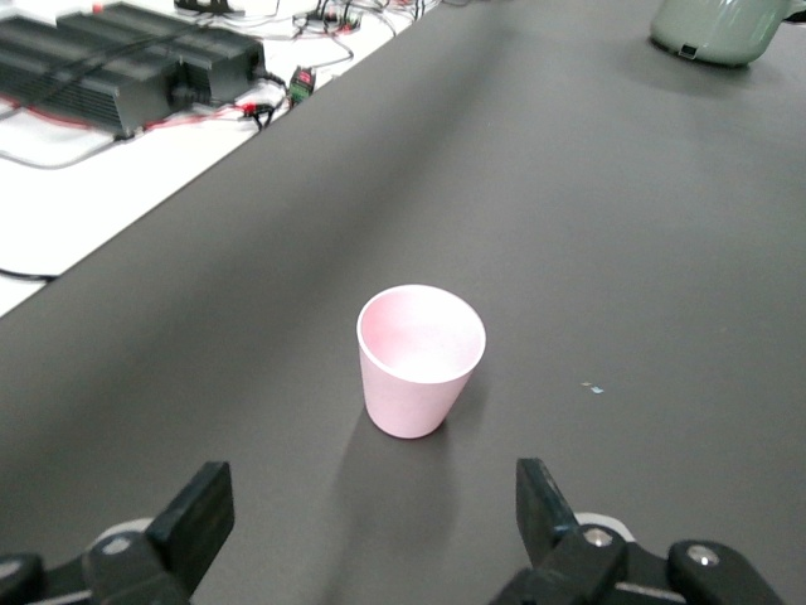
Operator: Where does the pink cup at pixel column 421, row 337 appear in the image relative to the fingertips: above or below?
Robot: The pink cup at pixel column 421, row 337 appears above the fingertips in the image.
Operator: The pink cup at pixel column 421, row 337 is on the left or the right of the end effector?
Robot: From what I can see, right.
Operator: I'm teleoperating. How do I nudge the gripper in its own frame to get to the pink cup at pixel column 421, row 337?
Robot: You'd move 2.0 centimetres right, 2.7 centimetres up and 17.3 centimetres forward.
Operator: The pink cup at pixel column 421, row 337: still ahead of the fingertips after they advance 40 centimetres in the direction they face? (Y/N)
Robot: N.
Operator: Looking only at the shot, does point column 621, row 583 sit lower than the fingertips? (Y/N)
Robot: Y.
